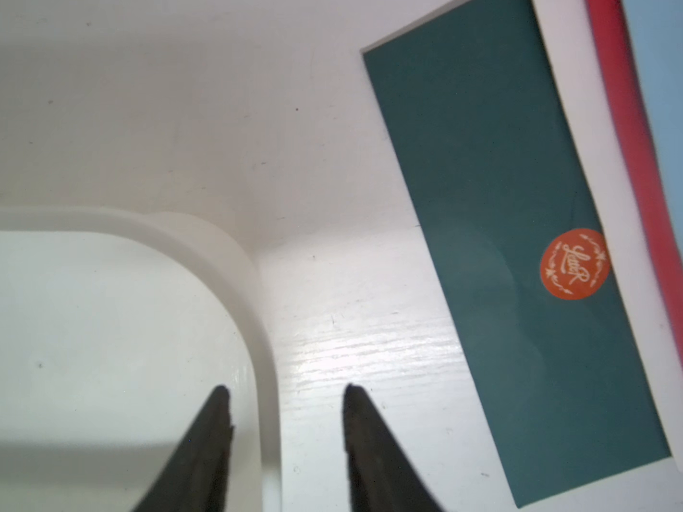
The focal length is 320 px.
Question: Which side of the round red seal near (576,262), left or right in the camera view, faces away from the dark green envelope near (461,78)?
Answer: right

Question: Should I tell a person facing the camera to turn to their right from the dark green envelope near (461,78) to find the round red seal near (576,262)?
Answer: no

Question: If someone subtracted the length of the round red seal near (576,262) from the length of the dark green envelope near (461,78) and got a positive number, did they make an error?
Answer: no

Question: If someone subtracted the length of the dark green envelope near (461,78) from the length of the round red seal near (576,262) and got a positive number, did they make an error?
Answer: yes

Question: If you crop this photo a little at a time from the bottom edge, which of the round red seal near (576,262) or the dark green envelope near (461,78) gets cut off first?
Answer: the round red seal

